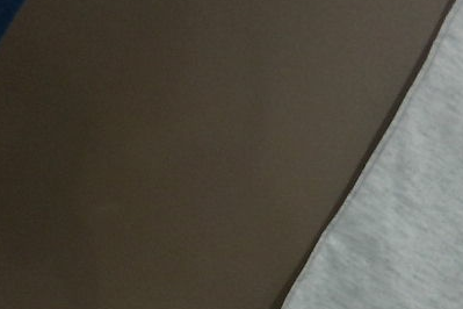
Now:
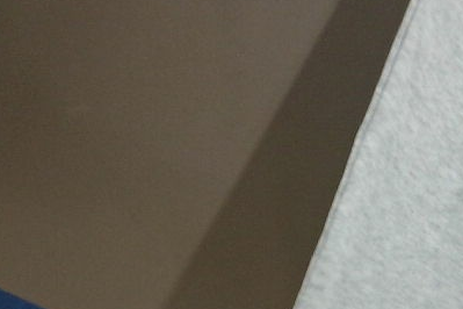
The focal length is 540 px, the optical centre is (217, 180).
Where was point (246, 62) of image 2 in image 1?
[283, 163]
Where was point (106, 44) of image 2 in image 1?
[140, 142]
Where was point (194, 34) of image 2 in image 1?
[230, 134]
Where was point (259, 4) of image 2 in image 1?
[297, 105]
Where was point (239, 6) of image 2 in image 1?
[277, 106]
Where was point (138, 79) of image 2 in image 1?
[172, 179]
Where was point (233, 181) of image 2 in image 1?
[265, 287]
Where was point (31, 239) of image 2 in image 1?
out of view
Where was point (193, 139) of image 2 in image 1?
[225, 242]
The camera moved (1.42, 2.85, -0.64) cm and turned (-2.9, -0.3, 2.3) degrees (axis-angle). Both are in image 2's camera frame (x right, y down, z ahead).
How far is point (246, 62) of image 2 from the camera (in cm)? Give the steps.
Match in image 1: (283, 163)
Lens distortion: small
Without the rotation = (283, 163) rotated by (2.9, 0.3, -2.3) degrees = (285, 133)
Shift in y = 133 − 62 = 71 px
Pixels from centre = 133 − 180 = -47 px
Depth = (focal length × move down − pixels from centre × move ahead) / shift = (540 × 2.85 − (-47) × (-0.64)) / 71 = (1539 − 30.08) / 71 = 1508.92 / 71 = 21.3 cm
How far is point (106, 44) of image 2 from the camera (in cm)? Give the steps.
Match in image 1: (140, 142)
Lens distortion: small
Without the rotation = (140, 142) rotated by (2.9, 0.3, -2.3) degrees = (141, 118)
Shift in y = 118 − 44 = 74 px
Pixels from centre = 118 − 180 = -62 px
Depth = (focal length × move down − pixels from centre × move ahead) / shift = (540 × 2.85 − (-62) × (-0.64)) / 74 = (1539 − 39.68) / 74 = 1499.32 / 74 = 20.3 cm
